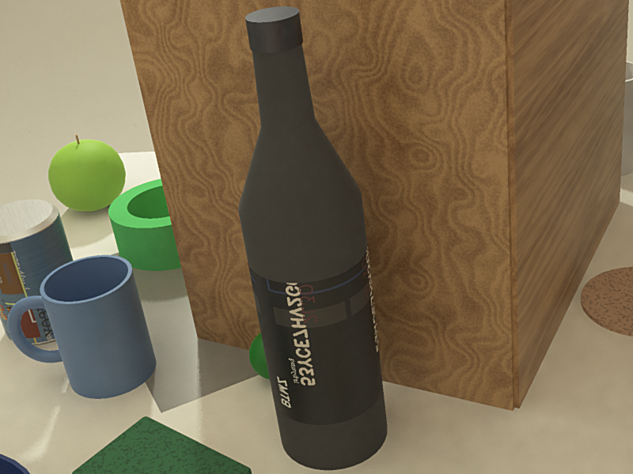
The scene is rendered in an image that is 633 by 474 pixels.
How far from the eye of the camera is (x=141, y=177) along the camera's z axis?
1071mm

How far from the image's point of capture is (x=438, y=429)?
62.2cm

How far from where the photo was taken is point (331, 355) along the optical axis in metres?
0.555

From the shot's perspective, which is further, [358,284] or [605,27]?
[605,27]

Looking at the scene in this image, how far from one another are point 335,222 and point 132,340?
25.0 centimetres

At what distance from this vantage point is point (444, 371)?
642mm

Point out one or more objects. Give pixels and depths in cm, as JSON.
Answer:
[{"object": "can", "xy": [29, 261], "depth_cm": 73.7}, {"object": "bottle", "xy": [308, 264], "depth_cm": 52.2}]

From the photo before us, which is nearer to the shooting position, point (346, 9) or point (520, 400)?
point (346, 9)

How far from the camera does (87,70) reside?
3.669 meters

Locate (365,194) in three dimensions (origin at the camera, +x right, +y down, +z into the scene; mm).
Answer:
(33, -28, 598)

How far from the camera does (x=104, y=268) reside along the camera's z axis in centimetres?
72.1

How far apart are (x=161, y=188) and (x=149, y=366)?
0.863ft

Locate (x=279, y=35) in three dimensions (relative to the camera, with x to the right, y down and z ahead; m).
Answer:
(-0.020, -0.109, 0.479)

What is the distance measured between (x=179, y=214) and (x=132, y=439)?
17.9 cm

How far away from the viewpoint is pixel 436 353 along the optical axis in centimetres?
63.7

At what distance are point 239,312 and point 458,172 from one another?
242 mm

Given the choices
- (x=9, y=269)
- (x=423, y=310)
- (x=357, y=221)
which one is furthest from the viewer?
(x=9, y=269)

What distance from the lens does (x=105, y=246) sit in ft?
3.039
